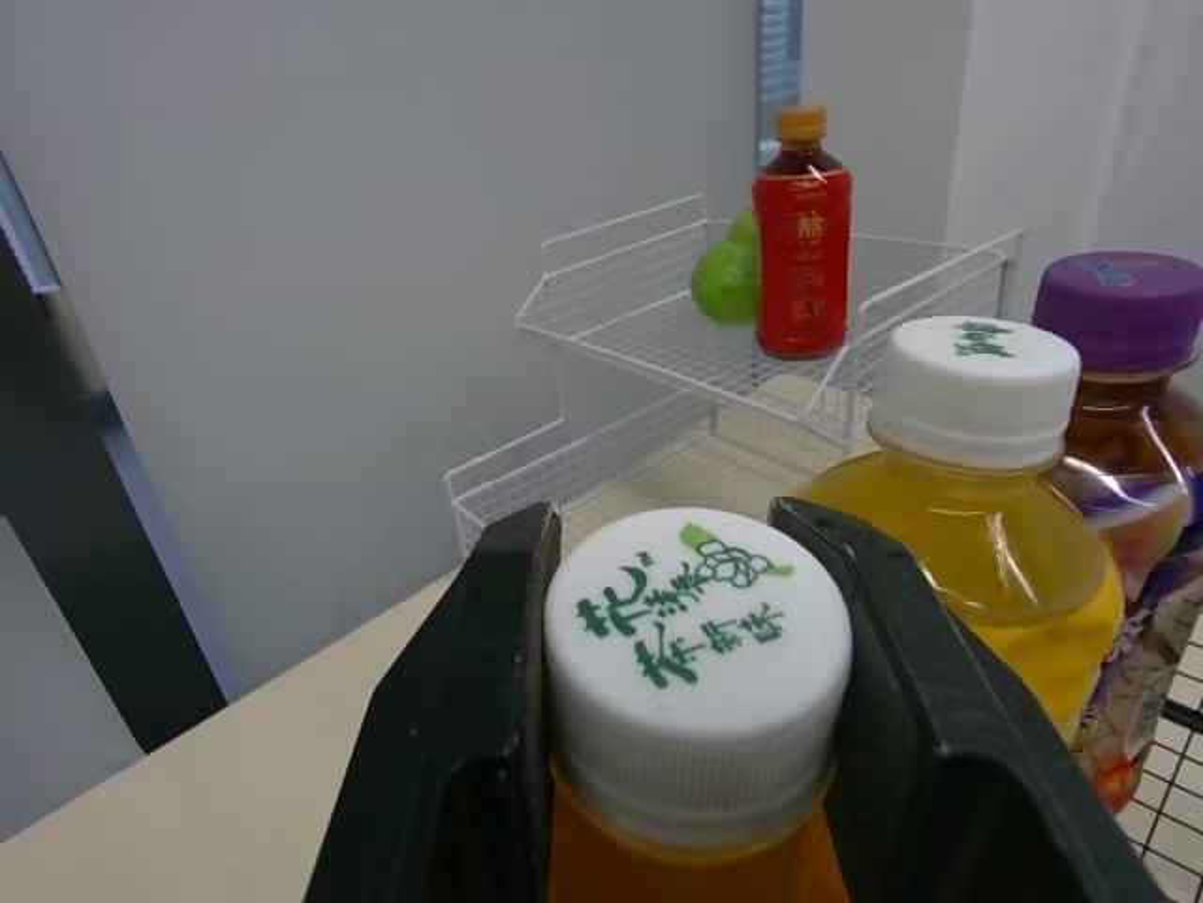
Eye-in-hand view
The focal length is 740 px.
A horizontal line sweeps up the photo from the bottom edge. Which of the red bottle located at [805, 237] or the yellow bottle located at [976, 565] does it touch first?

the yellow bottle

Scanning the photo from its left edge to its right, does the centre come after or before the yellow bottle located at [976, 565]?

before

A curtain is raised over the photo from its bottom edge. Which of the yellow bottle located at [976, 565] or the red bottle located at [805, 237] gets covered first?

the yellow bottle

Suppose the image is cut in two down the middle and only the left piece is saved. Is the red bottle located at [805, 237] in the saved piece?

no

